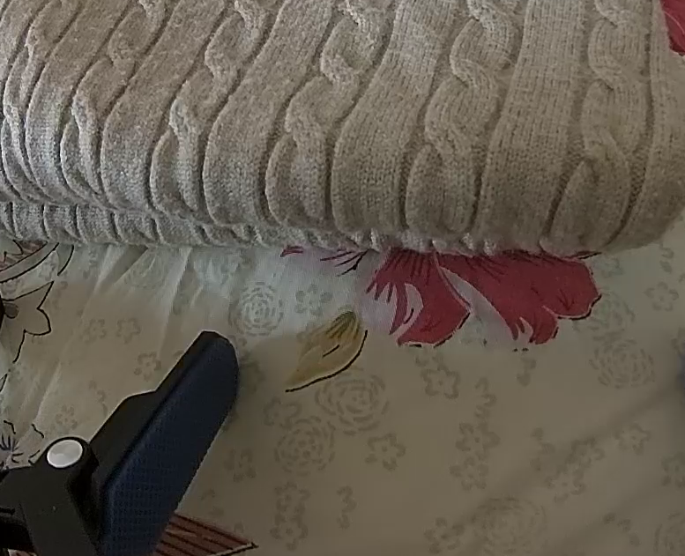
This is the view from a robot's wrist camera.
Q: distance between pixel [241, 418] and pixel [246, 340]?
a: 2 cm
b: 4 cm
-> a
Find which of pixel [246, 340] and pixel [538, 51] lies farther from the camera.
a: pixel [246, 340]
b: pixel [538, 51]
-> a
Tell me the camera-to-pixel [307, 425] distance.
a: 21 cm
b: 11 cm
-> b
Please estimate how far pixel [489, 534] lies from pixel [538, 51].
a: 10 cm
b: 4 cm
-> a
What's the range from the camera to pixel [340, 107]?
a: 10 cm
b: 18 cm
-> a
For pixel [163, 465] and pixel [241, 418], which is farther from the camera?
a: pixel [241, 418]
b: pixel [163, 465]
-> a
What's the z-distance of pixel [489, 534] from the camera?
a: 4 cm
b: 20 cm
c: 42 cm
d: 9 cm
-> d
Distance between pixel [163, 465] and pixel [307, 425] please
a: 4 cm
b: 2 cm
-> a
